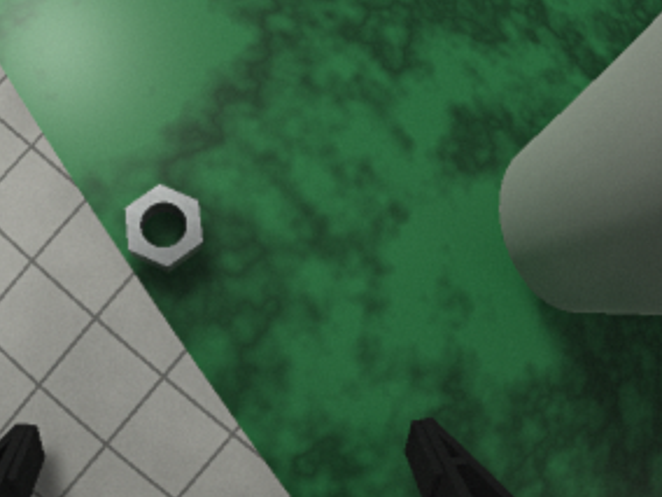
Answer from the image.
| the nut at [157, 206] depth | 14.0 cm |
| measured depth of the point at [59, 215] | 14.0 cm |
| the point at [546, 255] or the point at [33, 367] farther away | the point at [546, 255] |
